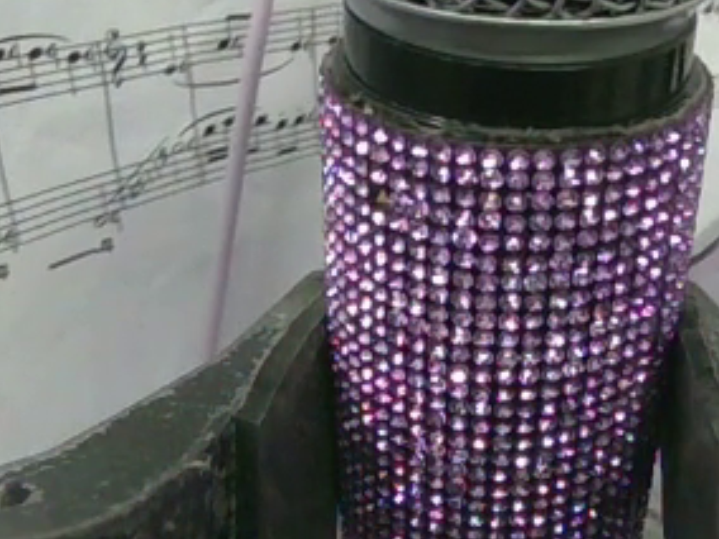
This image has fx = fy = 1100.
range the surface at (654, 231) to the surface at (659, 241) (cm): 0.2
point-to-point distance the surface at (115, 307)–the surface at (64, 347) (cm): 1.0
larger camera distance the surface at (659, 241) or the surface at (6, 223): surface at (6, 223)
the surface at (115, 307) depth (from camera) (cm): 19.6
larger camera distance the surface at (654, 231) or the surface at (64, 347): surface at (64, 347)
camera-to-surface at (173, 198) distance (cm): 19.8
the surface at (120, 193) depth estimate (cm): 19.2
